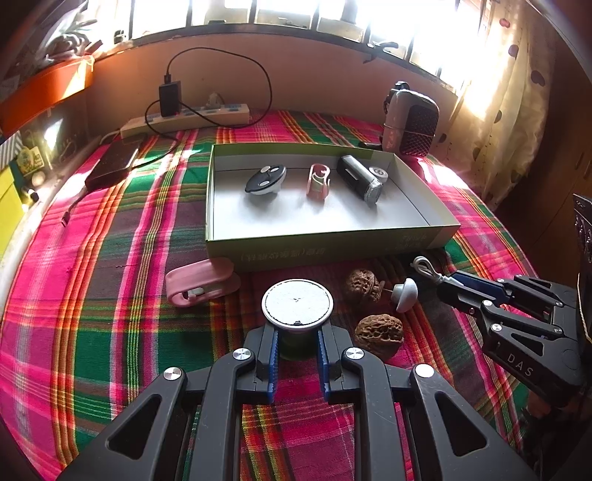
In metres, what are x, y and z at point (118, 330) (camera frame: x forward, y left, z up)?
(0.114, 0.121, -0.054)

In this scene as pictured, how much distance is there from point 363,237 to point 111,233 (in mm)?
226

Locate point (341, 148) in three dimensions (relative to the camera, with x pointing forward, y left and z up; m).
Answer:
(0.259, -0.056, 0.127)

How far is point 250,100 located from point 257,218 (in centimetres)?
39.8

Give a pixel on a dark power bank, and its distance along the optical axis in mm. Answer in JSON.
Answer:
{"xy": [112, 164], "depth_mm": 219}

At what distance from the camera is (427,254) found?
0.673 ft

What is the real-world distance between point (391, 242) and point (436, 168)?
1.142 feet

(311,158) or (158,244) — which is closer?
(158,244)

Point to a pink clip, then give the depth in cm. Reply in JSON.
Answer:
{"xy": [201, 283], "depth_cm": 12.6}

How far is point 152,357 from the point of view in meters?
0.110

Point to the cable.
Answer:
(425,266)

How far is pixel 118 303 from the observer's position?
0.126m

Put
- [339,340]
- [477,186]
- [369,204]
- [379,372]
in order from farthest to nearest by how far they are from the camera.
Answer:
[477,186]
[369,204]
[339,340]
[379,372]

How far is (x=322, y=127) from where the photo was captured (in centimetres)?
41.5

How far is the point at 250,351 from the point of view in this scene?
7.9 centimetres

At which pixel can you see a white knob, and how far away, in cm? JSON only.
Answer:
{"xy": [405, 293], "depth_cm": 14.3}

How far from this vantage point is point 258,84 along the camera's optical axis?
0.406m

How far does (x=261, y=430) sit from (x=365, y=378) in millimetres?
76

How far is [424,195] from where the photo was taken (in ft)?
0.790

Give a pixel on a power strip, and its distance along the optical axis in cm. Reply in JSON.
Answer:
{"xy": [184, 118], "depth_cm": 32.1}

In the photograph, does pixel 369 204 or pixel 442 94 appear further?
pixel 442 94

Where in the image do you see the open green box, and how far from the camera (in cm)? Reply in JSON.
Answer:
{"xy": [326, 245], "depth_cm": 16.0}

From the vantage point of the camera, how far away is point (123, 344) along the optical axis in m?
0.109
